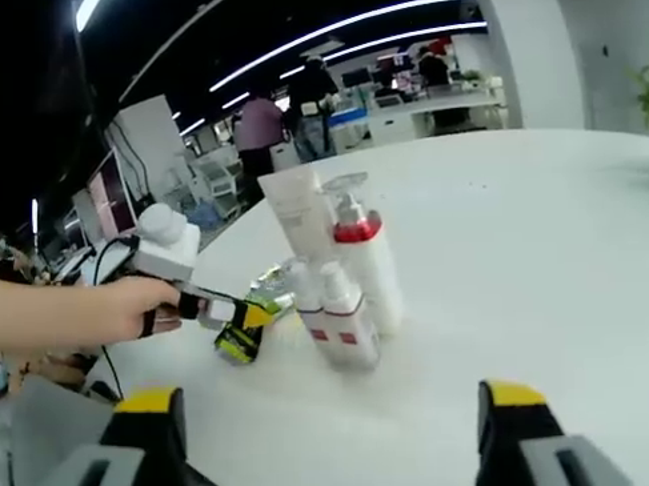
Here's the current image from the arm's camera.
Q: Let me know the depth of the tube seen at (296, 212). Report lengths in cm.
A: 24.8 cm
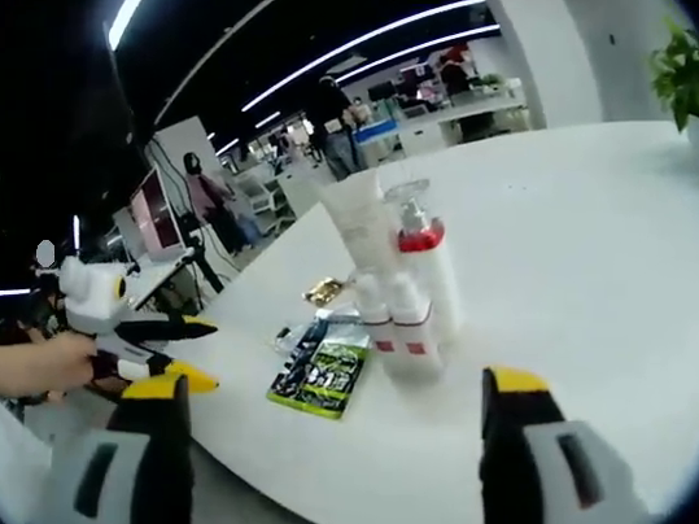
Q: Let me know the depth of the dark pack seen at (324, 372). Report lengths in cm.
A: 29.5 cm
